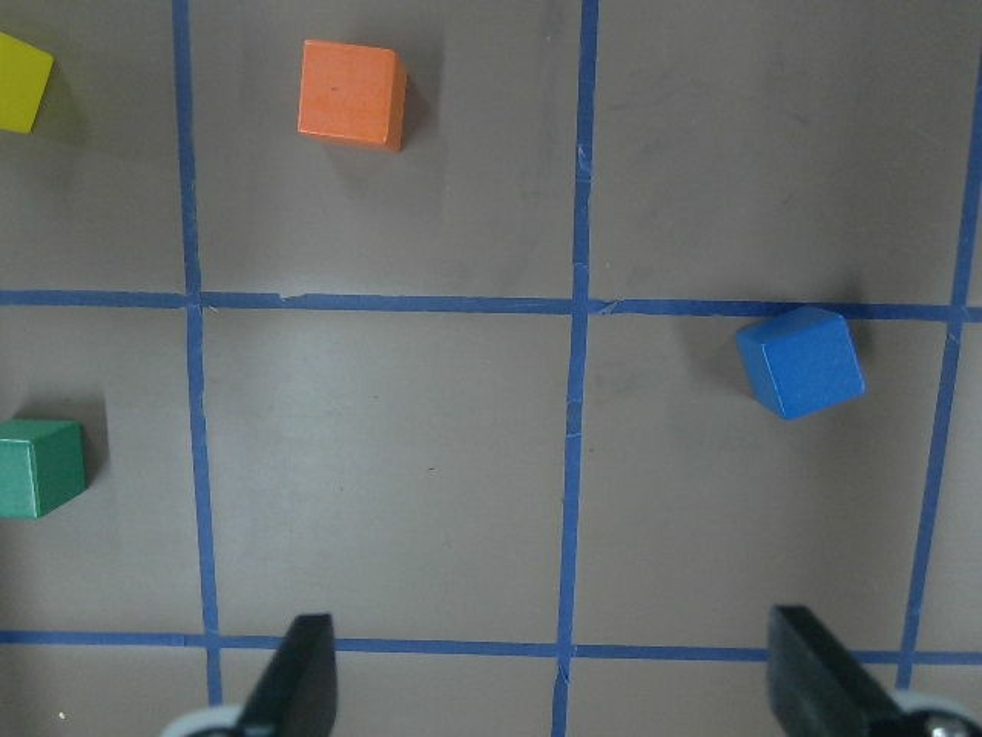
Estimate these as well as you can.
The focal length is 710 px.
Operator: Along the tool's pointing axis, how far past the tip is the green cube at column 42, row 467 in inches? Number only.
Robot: 10.5
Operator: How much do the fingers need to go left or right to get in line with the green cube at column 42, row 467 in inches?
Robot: 11.3 left
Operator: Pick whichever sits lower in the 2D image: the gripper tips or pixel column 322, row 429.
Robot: the gripper tips
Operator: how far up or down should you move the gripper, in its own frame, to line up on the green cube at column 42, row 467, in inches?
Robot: 1.3 down
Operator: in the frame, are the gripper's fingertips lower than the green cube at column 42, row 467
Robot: yes
